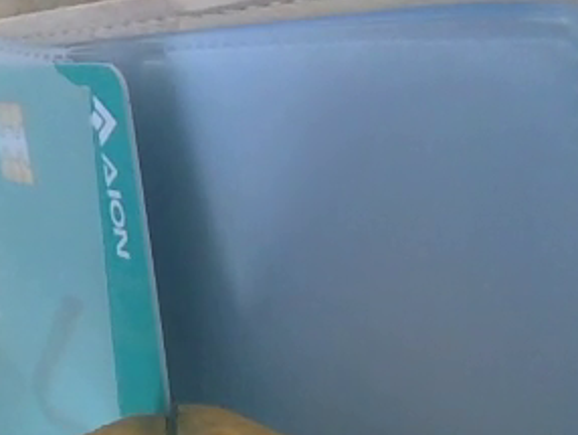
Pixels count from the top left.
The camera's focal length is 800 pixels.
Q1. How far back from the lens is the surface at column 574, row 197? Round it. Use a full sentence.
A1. The depth at the surface at column 574, row 197 is 7 cm.

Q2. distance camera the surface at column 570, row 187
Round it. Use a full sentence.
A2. The surface at column 570, row 187 is at a depth of 7 cm.

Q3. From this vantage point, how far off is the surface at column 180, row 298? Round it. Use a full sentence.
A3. Relative to the camera, the surface at column 180, row 298 sits at a depth of 10 cm.

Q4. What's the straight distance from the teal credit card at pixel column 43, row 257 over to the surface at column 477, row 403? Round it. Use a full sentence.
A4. The direct distance between the teal credit card at pixel column 43, row 257 and the surface at column 477, row 403 works out to 6 cm.

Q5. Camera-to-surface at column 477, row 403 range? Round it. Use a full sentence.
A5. The camera sees the surface at column 477, row 403 at a depth of 8 cm.

